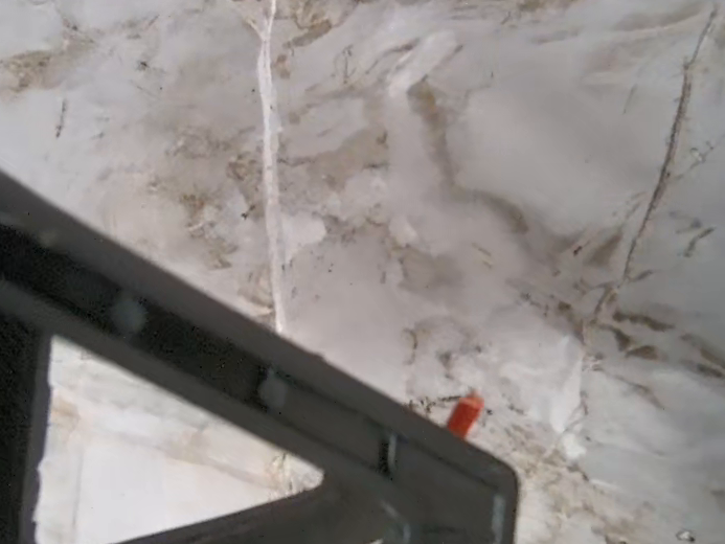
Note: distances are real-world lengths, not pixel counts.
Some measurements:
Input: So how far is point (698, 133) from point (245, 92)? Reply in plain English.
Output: From point (698, 133) to point (245, 92) it is 16.5 centimetres.
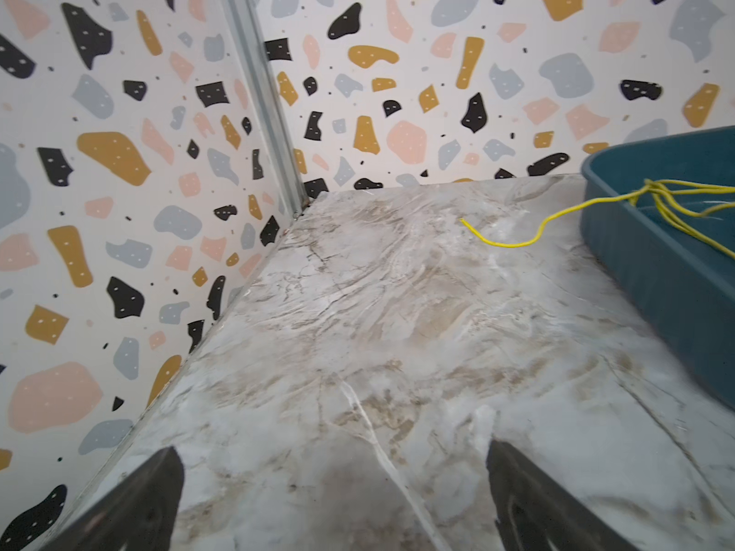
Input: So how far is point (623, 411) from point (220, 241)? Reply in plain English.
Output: From point (623, 411) to point (220, 241) it is 42.1 centimetres.
